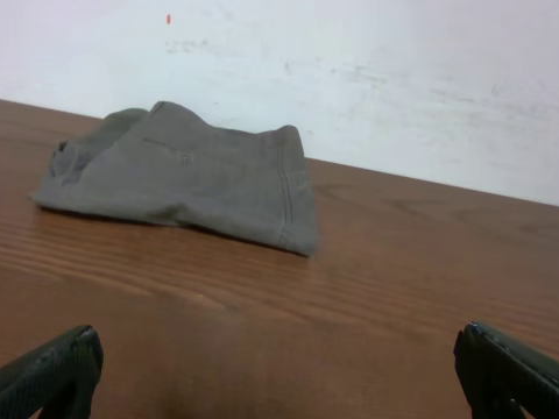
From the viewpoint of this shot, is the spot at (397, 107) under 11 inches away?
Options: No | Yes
No
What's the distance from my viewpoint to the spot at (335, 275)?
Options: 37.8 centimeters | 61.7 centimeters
37.8 centimeters
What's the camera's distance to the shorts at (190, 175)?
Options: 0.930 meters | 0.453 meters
0.453 meters
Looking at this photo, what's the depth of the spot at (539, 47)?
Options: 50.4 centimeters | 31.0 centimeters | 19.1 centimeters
50.4 centimeters
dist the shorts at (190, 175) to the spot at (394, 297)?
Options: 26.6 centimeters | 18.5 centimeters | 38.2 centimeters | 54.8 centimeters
26.6 centimeters
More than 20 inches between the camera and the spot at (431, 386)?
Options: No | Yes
No
